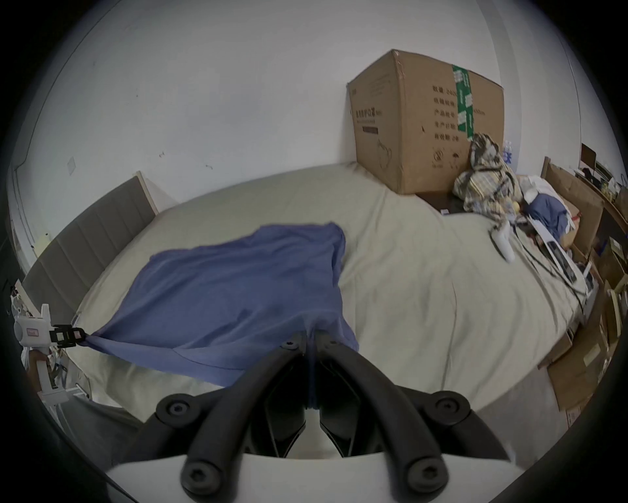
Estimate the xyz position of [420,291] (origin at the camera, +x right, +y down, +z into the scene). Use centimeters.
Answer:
(18.0, 6.6, 27.6)

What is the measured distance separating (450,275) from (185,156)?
4.691 feet

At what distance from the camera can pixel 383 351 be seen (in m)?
0.21

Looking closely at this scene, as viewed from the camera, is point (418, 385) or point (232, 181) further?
point (232, 181)

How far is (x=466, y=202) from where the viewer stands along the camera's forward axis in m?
0.43

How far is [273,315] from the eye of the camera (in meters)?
0.26

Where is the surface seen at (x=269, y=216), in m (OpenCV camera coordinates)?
(-0.143, -0.111, 0.571)

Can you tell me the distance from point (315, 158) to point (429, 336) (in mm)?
1081

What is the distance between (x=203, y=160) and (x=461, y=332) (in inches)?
54.71

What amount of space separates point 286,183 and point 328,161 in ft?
1.26

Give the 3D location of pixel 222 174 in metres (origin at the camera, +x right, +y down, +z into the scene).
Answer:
(-0.589, -0.498, 1.034)

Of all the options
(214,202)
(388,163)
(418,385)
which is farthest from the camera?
(214,202)

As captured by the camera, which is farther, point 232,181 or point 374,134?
point 232,181

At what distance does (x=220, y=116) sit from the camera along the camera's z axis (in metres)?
0.81

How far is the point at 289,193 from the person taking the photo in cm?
71.4

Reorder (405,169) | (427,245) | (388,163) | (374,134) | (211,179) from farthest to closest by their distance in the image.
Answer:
(211,179) → (374,134) → (388,163) → (405,169) → (427,245)

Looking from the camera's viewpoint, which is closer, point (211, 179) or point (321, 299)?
point (321, 299)

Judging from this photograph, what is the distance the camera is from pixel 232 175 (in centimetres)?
104.6

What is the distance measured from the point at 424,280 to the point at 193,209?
1.07 meters

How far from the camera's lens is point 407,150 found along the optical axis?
1.582 feet

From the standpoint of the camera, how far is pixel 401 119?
16.67 inches

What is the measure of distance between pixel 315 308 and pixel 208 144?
1.18 meters

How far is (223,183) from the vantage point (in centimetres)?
107.5
